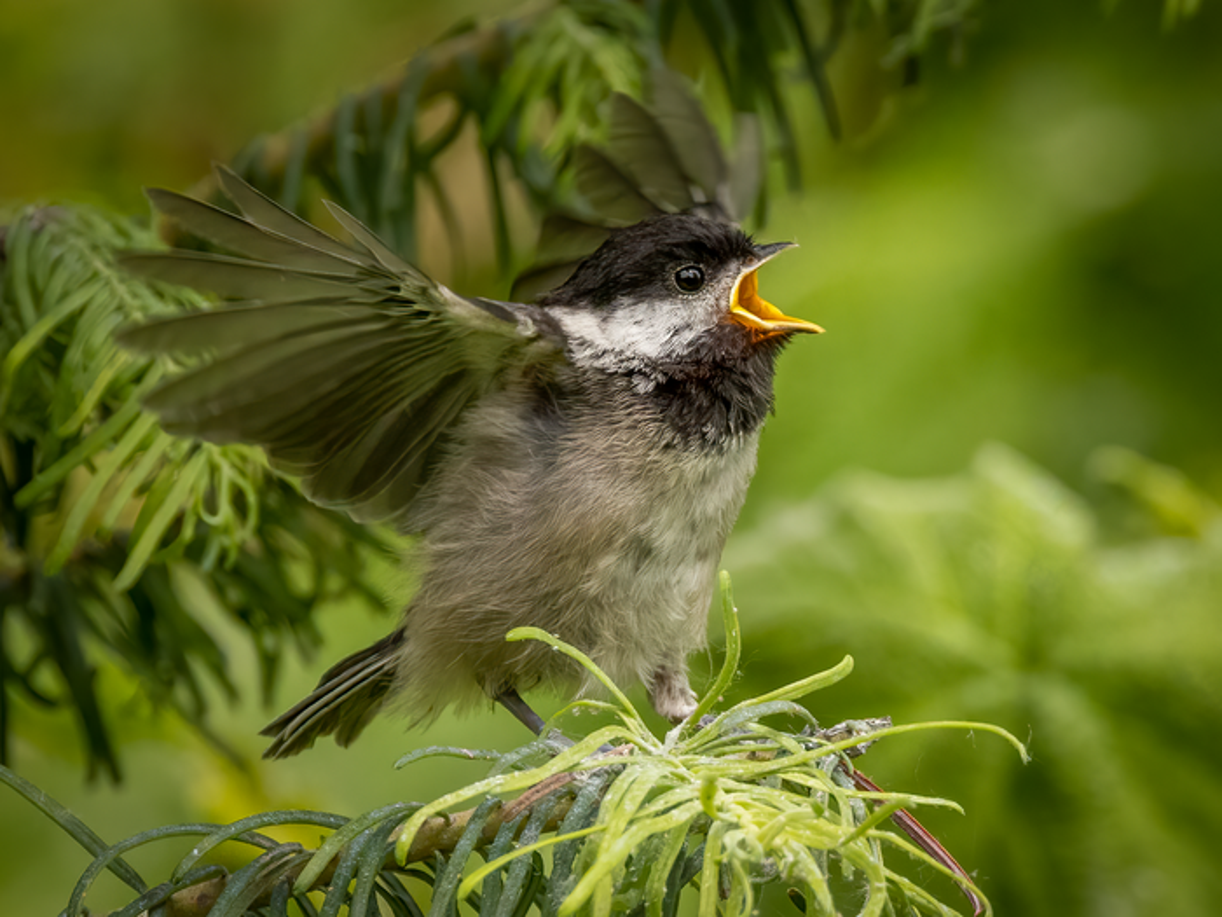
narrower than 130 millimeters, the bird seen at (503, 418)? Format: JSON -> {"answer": true}
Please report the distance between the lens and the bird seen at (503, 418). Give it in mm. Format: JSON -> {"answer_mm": 198}
